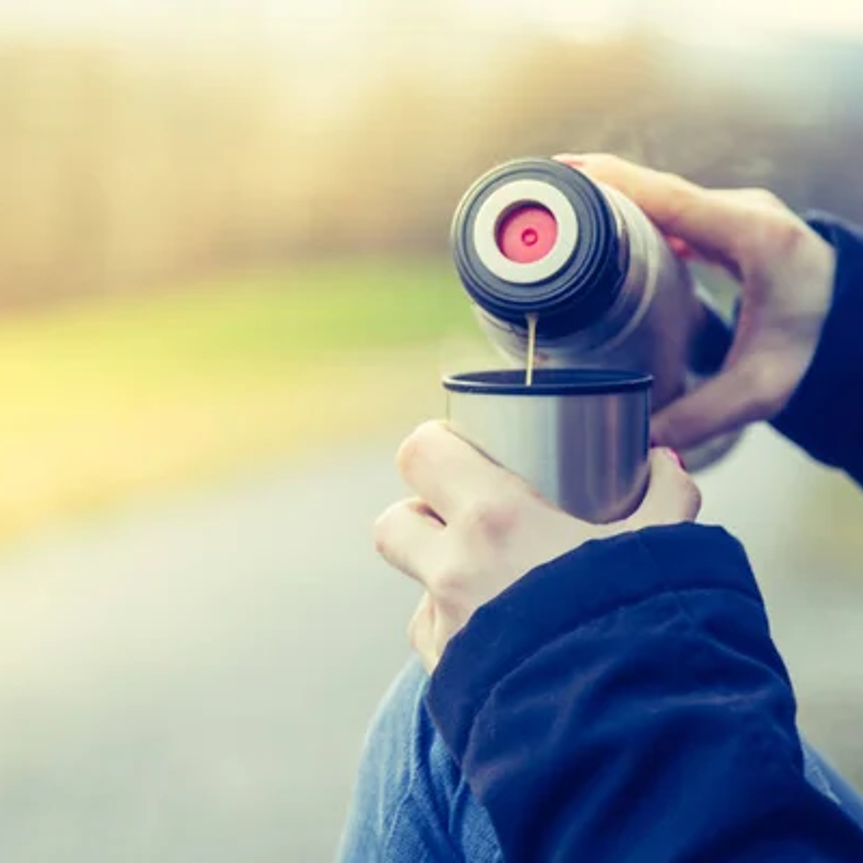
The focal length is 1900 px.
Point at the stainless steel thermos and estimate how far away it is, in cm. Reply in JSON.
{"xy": [581, 279], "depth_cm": 68.9}
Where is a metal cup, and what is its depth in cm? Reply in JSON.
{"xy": [562, 432], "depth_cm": 67.7}
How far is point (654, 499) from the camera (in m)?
0.71
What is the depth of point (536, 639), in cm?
64.9
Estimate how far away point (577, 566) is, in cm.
65.4
